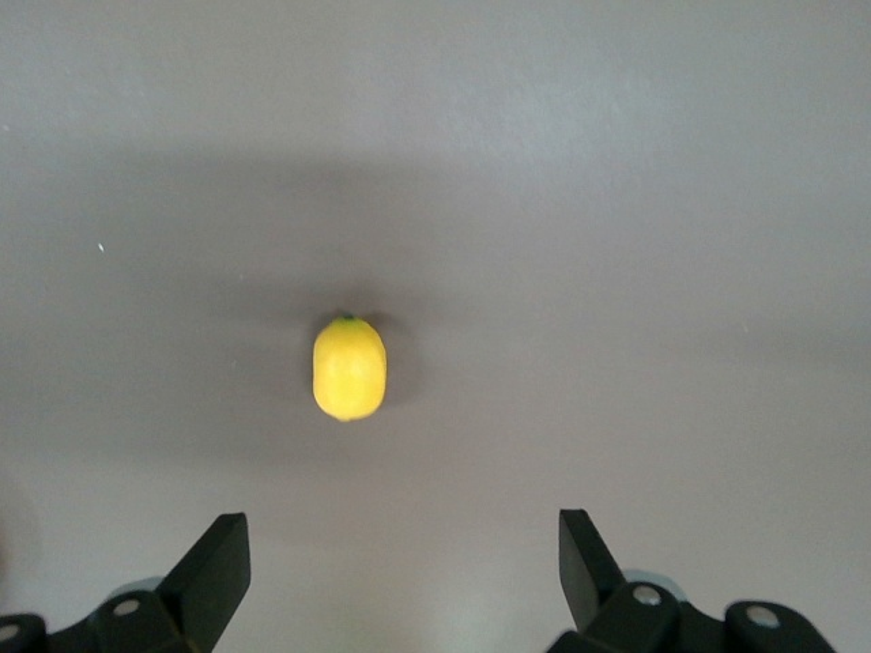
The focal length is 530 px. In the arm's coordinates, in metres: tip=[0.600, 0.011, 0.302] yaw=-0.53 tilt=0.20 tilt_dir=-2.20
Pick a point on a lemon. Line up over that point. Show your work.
Lemon: pixel (349, 361)
Spot straight below the gripper: (429, 286)
Error right in the picture ~ -0.065 m
Error up in the picture ~ -0.050 m
Picture right, in the arm's axes = (cos(yaw), sin(yaw)) = (cos(-0.53), sin(-0.53)) = (0.863, -0.506)
Picture up, in the arm's axes = (-sin(yaw), cos(yaw)) = (0.506, 0.863)
Move = error right * picture right + error up * picture up = -0.065 * (0.863, -0.506) + (-0.050) * (0.506, 0.863) = (-0.081, -0.010) m
New position = tip + move = (0.600, 0.011) + (-0.081, -0.010) = (0.519, 0.001) m
Length of the move = sqrt((-0.081)**2 + (-0.010)**2) = 0.082 m
Lined up before moving (within 0.02 m)? 0.082 >= 0.02, so no
